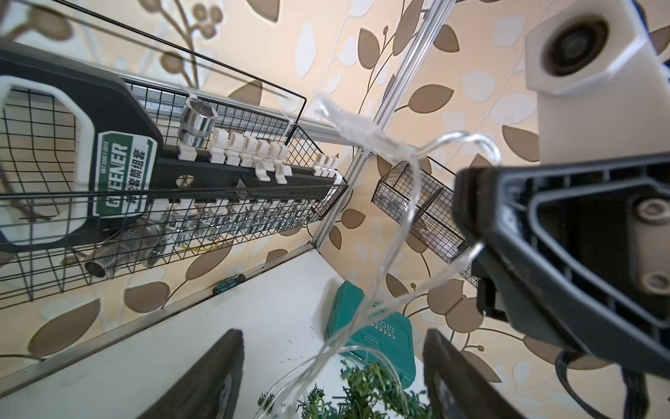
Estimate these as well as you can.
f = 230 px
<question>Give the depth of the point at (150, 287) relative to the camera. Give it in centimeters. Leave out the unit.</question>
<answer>43.8</answer>
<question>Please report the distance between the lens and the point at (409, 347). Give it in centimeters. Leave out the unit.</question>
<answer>63.6</answer>
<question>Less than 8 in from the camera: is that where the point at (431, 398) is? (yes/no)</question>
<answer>yes</answer>
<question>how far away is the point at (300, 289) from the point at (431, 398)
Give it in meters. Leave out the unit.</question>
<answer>0.636</answer>
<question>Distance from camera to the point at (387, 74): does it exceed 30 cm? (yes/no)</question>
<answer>yes</answer>
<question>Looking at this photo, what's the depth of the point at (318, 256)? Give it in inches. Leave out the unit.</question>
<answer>33.1</answer>
